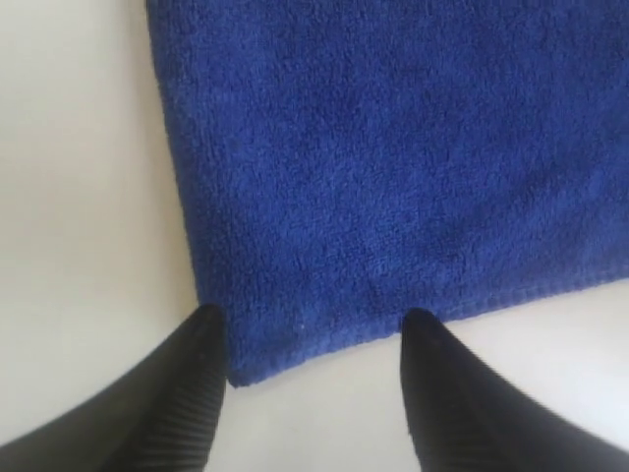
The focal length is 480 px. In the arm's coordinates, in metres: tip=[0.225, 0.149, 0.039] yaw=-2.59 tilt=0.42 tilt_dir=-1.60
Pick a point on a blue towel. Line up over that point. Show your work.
Blue towel: at (383, 157)
Where the gripper would land: (292, 322)
Error right in the image ≈ 0.030 m
Error up in the image ≈ 0.051 m
Image right, in the arm's axes = (cos(yaw), sin(yaw)) = (cos(-2.59), sin(-2.59)) = (-0.852, -0.524)
Image up, in the arm's axes = (-sin(yaw), cos(yaw)) = (0.524, -0.852)
Move = error right × image right + error up × image up = 0.030 × (-0.852, -0.524) + 0.051 × (0.524, -0.852) = (0.001, -0.059) m
New position = tip + move = (0.225, 0.149) + (0.001, -0.059) = (0.226, 0.090) m
Length of the move = √(0.001² + (-0.059)²) = 0.059 m
Lined up already (within 0.02 m)? 0.059 ≥ 0.02, so no
